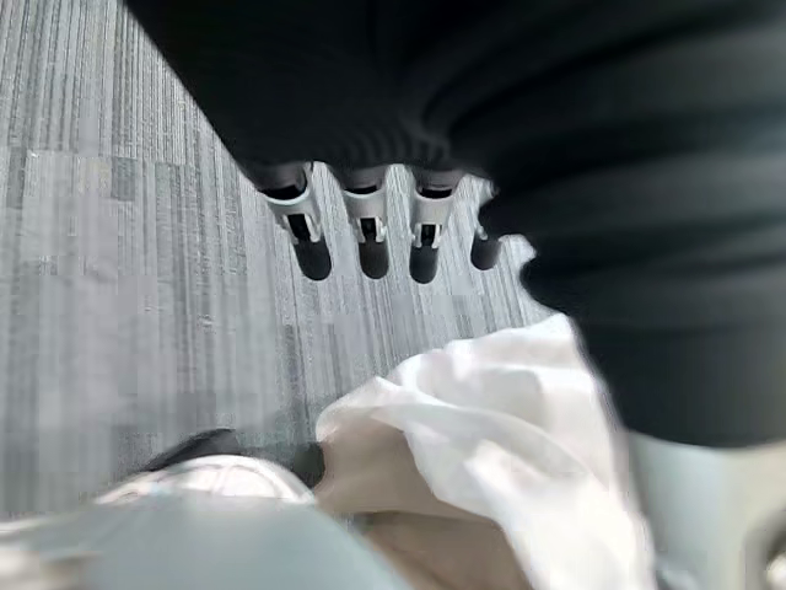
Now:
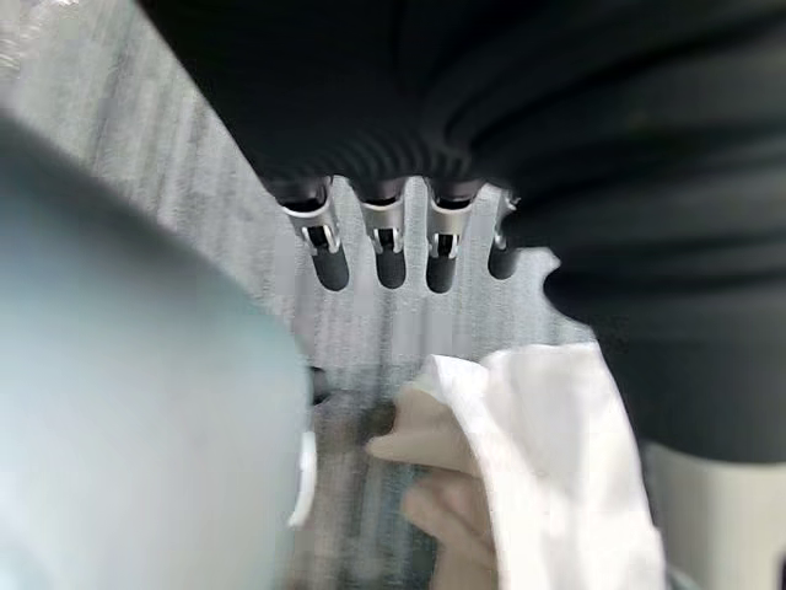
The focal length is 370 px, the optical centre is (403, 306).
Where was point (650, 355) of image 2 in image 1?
on the gripper
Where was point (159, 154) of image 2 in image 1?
out of view
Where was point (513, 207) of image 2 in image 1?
on the gripper
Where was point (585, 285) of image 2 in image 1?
on the gripper
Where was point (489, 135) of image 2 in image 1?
on the gripper
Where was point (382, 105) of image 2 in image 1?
on the gripper
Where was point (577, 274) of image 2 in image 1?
on the gripper
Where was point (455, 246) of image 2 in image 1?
moved
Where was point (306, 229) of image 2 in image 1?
on the gripper
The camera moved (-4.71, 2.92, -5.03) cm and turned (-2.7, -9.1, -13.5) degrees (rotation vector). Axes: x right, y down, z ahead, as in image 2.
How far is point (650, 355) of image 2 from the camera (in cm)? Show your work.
In image 1: it moves with the camera, so can't triangulate
Depth ≈ 6.5 cm
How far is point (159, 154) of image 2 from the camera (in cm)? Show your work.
In image 1: out of view, so can't triangulate
Depth ≈ 58.9 cm
